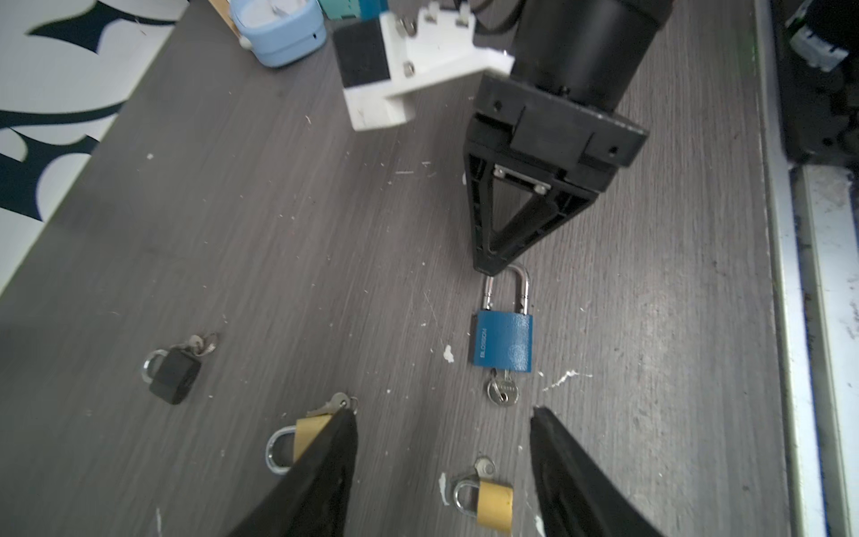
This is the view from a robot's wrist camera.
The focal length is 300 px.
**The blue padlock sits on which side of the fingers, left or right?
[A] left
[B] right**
B

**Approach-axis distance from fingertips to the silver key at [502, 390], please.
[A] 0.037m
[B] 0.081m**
B

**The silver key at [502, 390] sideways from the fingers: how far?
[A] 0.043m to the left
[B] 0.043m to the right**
B

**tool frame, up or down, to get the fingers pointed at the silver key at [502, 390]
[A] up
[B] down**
B

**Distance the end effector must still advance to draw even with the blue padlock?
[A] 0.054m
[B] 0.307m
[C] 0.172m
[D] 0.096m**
D

